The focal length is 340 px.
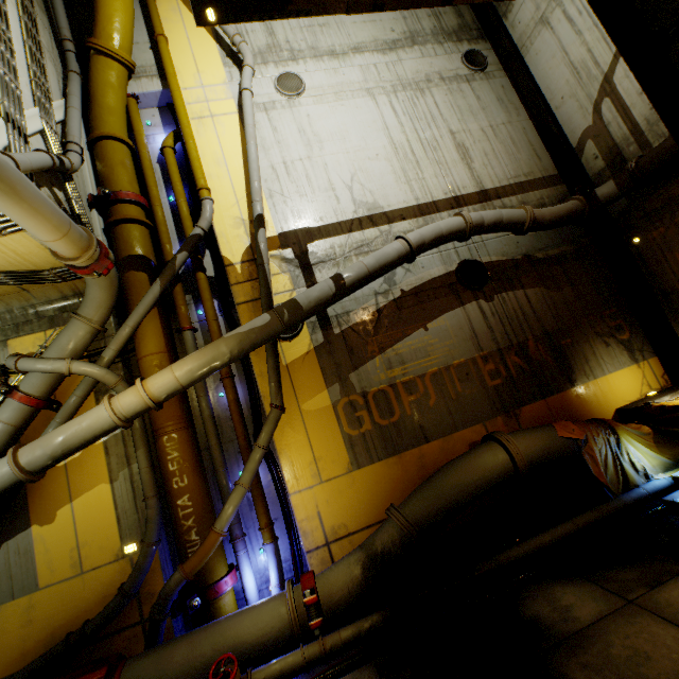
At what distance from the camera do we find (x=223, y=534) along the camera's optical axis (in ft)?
18.6

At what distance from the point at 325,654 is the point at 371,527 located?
7.48 feet

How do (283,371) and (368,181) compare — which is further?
(368,181)

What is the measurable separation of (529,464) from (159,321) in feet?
24.8

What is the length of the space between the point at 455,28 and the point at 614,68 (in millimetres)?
5096

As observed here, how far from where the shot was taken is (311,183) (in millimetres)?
8359

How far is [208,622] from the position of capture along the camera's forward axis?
5645 mm

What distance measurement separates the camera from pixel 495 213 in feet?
24.1

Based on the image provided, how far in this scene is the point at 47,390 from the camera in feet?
19.4

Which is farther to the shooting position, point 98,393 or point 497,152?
point 497,152

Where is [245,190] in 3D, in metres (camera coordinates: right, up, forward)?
(-2.23, 3.54, 8.06)

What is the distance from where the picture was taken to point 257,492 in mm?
6504

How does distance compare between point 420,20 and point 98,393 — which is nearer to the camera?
point 98,393

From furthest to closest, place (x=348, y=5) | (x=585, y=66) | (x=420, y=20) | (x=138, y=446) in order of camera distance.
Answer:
(x=420, y=20) → (x=585, y=66) → (x=138, y=446) → (x=348, y=5)

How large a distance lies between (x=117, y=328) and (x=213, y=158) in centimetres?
456

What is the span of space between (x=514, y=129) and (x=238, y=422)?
10.8 meters

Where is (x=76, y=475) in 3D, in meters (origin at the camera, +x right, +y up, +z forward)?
(-4.76, -2.47, 6.15)

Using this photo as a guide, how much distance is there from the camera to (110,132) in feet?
25.0

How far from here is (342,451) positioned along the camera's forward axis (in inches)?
270

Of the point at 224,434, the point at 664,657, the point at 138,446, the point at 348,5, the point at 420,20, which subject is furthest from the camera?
the point at 420,20

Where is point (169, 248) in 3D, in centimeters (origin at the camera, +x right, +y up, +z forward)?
(-377, 201, 751)

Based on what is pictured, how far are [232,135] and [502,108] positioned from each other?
7.67 metres

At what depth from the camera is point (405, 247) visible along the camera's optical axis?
22.4 feet
